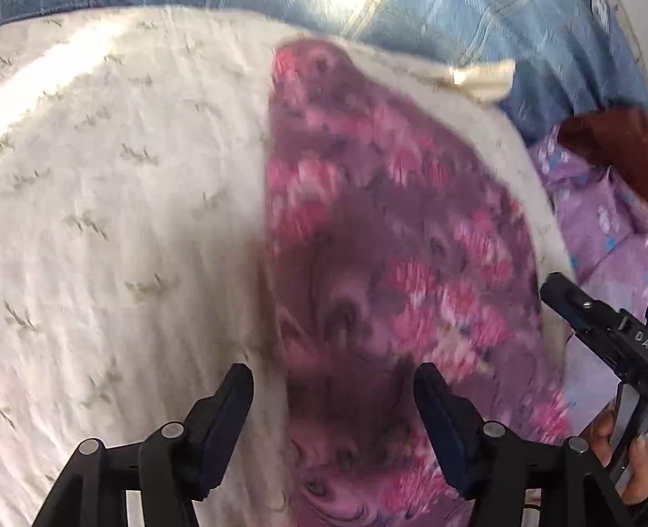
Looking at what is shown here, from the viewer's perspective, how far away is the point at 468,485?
0.182 feet

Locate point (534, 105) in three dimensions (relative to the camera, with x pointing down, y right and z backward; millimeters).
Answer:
(-277, 350, -384)

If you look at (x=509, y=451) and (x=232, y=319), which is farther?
(x=232, y=319)

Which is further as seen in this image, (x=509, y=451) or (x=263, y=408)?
(x=263, y=408)

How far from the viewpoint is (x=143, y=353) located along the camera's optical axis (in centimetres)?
10.6

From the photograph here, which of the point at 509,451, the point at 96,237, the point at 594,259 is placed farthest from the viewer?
the point at 594,259

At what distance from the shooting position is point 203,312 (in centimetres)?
12.3

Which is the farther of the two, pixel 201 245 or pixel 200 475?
pixel 201 245

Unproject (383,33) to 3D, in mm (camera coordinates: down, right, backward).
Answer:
(-287, 69, -300)

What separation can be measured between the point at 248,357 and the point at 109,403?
66 mm

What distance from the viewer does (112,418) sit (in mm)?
93

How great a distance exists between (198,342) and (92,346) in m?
0.05

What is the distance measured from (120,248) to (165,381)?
6.0cm

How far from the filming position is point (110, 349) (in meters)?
0.10

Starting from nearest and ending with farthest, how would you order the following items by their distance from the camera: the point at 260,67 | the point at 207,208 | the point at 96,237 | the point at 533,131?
the point at 96,237 → the point at 207,208 → the point at 260,67 → the point at 533,131

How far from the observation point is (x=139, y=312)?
0.11 metres

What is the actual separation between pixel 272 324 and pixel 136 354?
0.06m

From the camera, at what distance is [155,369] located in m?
0.11

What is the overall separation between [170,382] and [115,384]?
2.4 centimetres

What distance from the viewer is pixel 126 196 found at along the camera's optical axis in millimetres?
125

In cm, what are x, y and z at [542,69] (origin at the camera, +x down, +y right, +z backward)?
(-31.8, 33.7, -32.5)

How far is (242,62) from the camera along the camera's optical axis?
0.20 m

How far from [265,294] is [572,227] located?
439 mm
